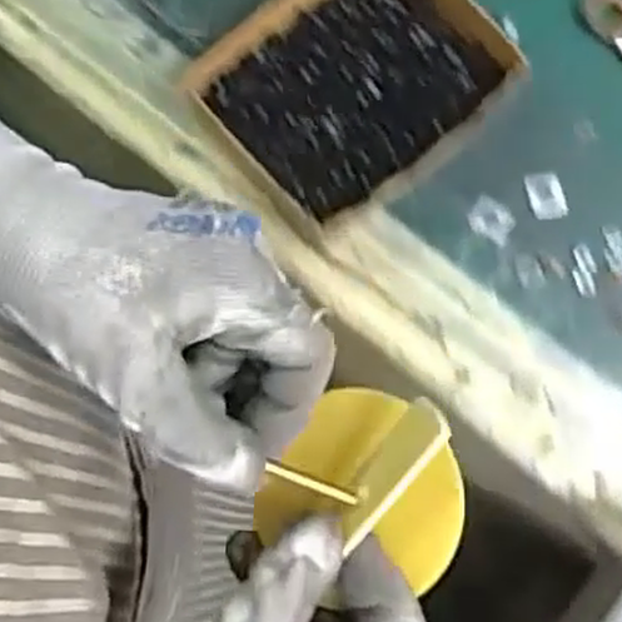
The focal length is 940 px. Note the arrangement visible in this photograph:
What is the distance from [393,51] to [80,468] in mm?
355

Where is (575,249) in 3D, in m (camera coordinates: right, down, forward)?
(0.162, -0.038, 0.586)

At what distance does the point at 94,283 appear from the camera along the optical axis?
281 millimetres

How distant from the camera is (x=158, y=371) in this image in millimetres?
283

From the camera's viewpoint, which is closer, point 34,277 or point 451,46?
point 34,277

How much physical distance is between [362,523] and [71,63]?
41.3 centimetres

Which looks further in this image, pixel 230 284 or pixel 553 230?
pixel 553 230

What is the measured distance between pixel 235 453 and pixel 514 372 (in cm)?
31.8

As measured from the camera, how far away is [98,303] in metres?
0.28

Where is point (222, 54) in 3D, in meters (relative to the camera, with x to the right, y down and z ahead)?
(-0.056, -0.161, 0.576)

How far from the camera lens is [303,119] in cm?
57.5

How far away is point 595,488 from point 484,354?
0.316ft

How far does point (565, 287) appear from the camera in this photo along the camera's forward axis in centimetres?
58.6

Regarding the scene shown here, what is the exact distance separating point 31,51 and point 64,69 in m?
0.03

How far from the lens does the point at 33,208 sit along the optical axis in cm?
28.6

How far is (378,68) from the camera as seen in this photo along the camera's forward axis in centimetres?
58.7

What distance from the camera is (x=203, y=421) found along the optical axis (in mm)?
288

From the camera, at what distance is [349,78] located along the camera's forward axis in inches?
23.07

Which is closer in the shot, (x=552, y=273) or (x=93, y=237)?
(x=93, y=237)

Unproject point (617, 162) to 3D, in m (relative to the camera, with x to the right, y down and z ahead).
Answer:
(0.192, -0.094, 0.594)
